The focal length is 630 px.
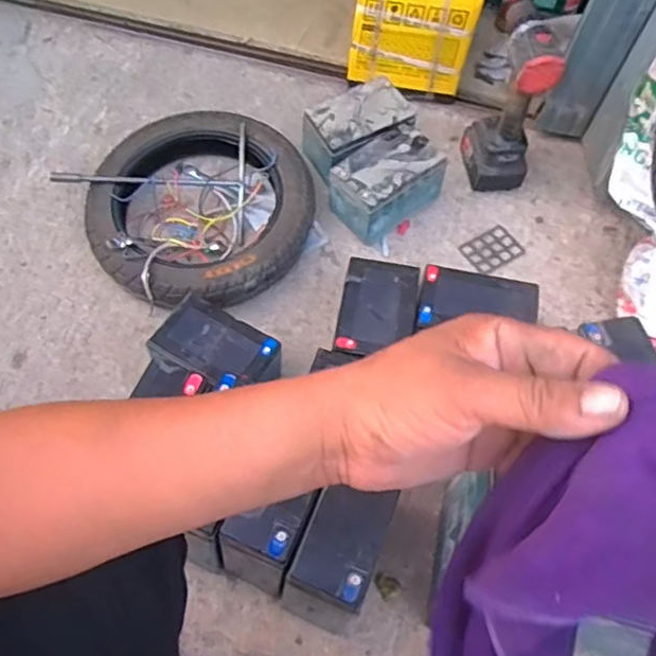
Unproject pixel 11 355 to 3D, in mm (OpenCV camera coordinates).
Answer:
(-467, 40, 870)

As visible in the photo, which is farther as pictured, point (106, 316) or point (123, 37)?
point (123, 37)

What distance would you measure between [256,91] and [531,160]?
49.3 cm

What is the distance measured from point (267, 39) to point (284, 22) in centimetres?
5.8

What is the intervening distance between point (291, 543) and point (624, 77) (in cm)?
85.2

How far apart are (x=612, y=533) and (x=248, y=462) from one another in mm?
164

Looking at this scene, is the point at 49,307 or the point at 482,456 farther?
the point at 49,307

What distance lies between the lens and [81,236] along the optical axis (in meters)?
0.978

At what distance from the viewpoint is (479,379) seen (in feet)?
0.915

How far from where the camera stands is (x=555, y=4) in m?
1.168

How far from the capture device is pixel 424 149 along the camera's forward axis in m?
0.975

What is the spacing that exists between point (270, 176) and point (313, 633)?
0.652 m

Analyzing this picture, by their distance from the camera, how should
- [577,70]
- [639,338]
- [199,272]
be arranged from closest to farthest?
1. [639,338]
2. [199,272]
3. [577,70]

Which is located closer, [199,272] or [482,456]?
[482,456]

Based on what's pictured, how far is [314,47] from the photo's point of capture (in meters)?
1.236

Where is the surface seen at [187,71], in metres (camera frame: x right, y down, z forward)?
(-0.274, -0.491, 1.182)

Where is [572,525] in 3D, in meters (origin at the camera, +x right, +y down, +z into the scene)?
(0.105, 0.087, 0.293)

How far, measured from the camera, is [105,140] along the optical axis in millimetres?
1101

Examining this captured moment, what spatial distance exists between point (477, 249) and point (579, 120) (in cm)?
28.0

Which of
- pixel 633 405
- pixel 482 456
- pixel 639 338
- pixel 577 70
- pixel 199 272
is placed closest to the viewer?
pixel 633 405

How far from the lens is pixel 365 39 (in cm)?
107.5

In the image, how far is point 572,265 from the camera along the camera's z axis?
101.4cm

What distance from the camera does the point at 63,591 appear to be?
1.178 feet
